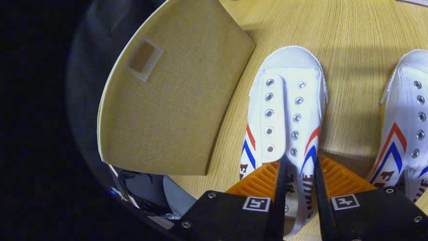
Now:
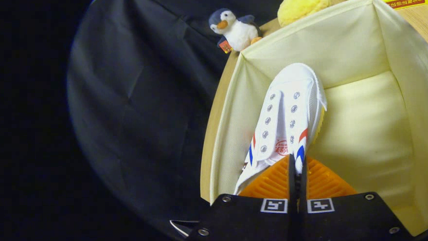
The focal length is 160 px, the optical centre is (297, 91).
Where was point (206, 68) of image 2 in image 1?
hidden
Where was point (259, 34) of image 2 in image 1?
out of view
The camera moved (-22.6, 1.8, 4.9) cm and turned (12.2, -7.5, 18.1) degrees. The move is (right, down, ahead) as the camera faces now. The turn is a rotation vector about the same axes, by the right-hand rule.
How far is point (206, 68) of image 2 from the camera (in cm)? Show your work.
Same point in image 1: hidden, so can't triangulate
Depth: about 84.2 cm
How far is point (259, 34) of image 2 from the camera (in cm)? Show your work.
Same point in image 1: out of view, so can't triangulate
Depth: about 53.4 cm
